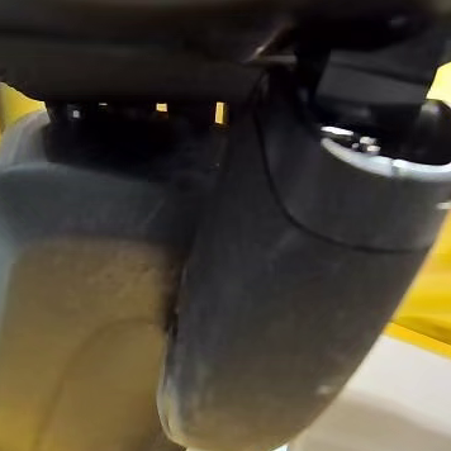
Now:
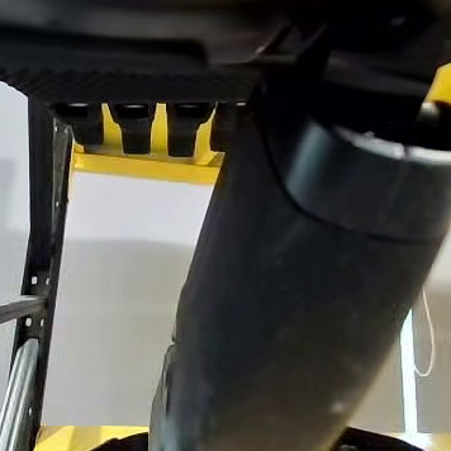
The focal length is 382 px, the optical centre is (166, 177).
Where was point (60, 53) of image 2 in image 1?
on the gripper
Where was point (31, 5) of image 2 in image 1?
on the gripper
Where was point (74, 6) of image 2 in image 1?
on the gripper
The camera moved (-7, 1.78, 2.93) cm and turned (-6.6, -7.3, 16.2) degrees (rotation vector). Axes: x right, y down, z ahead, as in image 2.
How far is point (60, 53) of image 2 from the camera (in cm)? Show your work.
Same point in image 1: it moves with the camera, so can't triangulate
Depth by eye ≈ 6.2 cm
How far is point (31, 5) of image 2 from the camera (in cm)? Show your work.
Same point in image 1: it moves with the camera, so can't triangulate
Depth by eye ≈ 5.6 cm
